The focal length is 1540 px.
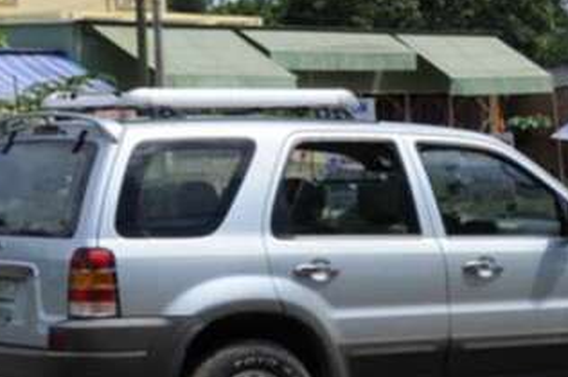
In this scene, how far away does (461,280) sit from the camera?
776cm

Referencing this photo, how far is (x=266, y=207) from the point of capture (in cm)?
743

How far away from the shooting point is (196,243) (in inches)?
283

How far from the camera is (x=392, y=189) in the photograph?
782cm

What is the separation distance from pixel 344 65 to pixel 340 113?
100 feet

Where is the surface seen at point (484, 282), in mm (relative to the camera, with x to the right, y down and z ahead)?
(1023, 481, 7814)

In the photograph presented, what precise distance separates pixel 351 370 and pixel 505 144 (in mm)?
1653

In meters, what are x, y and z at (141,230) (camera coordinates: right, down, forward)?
(-0.65, 0.19, 7.12)

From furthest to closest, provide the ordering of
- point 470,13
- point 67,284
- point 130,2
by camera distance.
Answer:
point 470,13 → point 130,2 → point 67,284

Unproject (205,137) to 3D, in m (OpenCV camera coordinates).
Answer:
(-0.37, -0.24, 7.44)

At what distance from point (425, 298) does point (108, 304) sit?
1646 mm

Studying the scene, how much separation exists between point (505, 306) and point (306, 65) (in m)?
30.2

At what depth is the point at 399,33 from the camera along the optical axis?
41114 mm

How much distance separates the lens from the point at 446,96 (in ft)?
135

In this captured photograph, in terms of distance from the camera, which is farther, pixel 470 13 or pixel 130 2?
pixel 470 13

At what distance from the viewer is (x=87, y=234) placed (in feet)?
23.0

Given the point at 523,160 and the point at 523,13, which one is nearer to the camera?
the point at 523,160

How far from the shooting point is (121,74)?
117ft

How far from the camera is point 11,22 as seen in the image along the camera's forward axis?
3569 centimetres

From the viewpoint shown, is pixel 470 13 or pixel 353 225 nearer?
pixel 353 225

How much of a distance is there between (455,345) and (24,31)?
29.1 metres

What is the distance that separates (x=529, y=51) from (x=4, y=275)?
58.7 metres

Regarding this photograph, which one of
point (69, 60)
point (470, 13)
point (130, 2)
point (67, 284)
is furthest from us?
point (470, 13)
